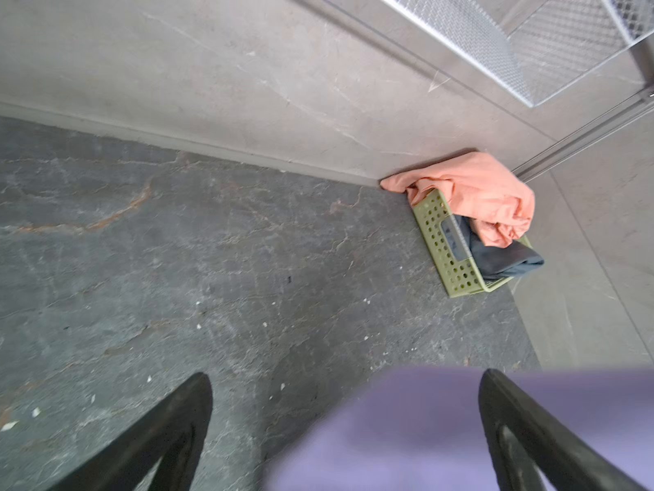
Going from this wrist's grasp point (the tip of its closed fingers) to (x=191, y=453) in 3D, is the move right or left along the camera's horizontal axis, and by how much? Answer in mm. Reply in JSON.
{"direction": "left", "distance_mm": 47}

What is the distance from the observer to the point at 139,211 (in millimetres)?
328

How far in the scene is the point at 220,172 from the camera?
396mm

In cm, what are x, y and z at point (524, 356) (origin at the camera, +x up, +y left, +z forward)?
(-23.1, -44.2, 59.1)

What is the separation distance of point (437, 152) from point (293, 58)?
34.6cm

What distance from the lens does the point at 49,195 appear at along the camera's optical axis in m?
0.295

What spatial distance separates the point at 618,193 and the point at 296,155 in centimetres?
67.3

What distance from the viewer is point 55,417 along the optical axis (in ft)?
0.800

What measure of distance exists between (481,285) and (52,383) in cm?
55.1

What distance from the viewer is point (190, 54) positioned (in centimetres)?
30.3

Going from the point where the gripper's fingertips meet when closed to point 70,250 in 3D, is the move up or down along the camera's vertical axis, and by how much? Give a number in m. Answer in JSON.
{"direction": "up", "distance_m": 0.043}

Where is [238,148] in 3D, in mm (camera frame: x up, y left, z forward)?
(144, 138, 439)

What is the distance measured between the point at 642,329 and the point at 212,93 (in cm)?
86.0

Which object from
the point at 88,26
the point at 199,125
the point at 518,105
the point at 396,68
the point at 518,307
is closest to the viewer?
the point at 88,26

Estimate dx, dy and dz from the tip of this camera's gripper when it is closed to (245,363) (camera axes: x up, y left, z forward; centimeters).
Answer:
(-7.6, 9.7, 22.6)

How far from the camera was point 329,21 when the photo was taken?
29.2cm

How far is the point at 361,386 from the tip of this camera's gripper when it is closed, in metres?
0.316

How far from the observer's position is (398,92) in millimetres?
394

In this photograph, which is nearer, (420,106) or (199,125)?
(199,125)

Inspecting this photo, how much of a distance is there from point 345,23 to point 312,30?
3.7 centimetres

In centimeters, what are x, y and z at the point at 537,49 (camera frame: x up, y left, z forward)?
(20.7, -23.8, 28.4)

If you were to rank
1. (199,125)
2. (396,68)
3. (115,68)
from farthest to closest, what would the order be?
1. (199,125)
2. (396,68)
3. (115,68)

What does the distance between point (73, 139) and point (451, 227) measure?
548 millimetres

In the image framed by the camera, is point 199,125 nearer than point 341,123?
Yes

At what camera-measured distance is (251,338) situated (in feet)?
1.100

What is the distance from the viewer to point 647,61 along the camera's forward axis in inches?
16.37

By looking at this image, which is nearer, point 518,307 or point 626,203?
point 626,203
